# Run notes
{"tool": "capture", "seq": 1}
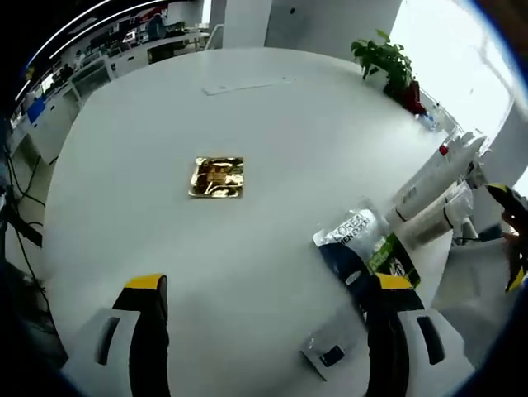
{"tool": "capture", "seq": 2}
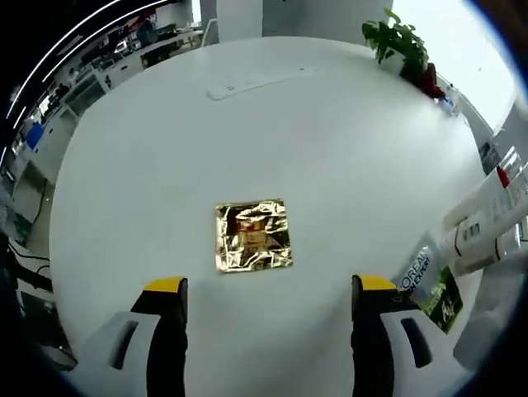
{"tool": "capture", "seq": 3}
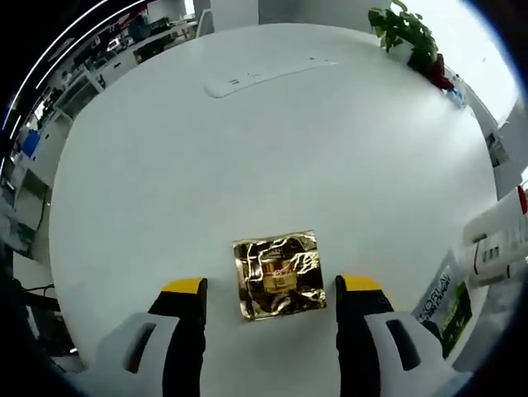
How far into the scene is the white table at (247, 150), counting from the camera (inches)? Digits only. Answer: 6.6
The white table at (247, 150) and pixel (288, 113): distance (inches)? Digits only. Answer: 2.9
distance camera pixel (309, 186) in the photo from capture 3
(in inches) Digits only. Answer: 5.9
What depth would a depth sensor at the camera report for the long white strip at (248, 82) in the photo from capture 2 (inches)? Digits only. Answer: 11.2
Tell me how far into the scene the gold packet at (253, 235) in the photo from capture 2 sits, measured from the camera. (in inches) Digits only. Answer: 5.8
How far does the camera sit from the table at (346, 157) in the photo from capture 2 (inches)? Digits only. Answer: 7.6
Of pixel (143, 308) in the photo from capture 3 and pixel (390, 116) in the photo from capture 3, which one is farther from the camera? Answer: pixel (390, 116) in the photo from capture 3
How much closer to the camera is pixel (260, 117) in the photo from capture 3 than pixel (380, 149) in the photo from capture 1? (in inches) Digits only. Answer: 4.5
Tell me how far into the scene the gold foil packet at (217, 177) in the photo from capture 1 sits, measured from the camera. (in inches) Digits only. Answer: 8.1
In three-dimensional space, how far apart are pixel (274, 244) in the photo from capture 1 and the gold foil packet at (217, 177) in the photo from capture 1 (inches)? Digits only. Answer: 4.1
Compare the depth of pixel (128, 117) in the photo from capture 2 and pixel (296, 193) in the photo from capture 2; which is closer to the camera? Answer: pixel (296, 193) in the photo from capture 2
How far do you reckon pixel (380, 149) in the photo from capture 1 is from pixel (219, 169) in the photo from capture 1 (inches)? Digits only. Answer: 12.4
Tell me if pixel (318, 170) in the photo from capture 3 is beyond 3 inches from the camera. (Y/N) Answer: Y
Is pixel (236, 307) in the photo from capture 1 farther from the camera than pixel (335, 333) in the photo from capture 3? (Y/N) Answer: Y
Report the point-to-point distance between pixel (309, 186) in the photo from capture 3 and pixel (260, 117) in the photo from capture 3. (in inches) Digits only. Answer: 4.0
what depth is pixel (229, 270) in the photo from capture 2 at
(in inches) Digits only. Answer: 5.2
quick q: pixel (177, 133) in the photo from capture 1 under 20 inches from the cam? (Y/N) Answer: Y
